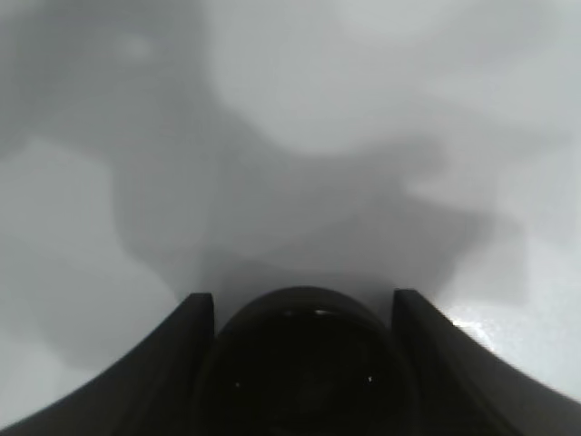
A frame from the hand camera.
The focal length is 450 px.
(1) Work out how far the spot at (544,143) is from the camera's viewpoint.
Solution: 12.6 cm
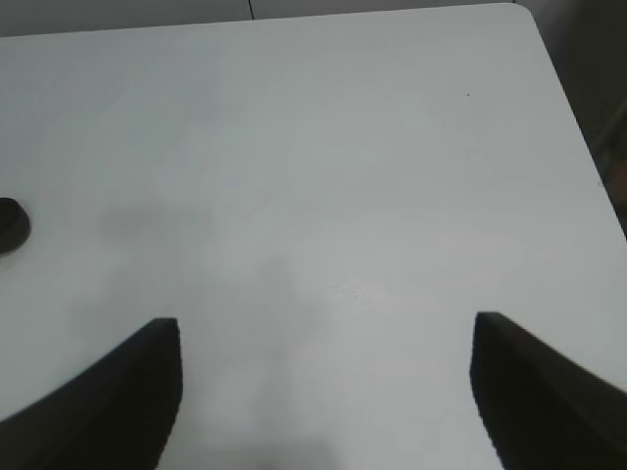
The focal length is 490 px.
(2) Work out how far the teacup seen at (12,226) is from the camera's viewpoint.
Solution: 40.6 cm
